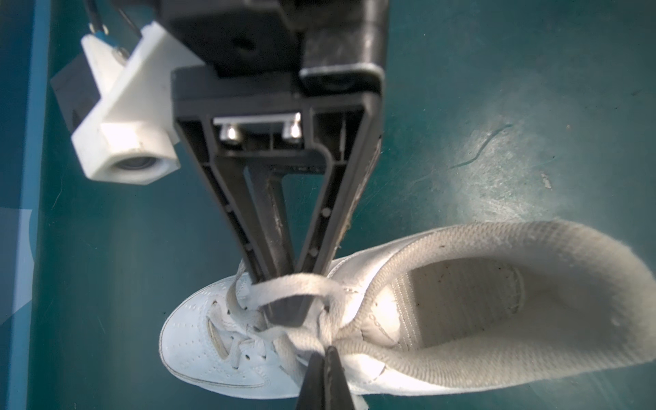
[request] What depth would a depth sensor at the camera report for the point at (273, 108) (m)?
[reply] 0.064 meters
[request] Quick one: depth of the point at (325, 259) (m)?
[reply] 0.082 meters
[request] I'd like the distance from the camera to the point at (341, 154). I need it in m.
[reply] 0.068 meters
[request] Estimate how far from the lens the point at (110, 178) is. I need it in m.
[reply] 0.107 meters
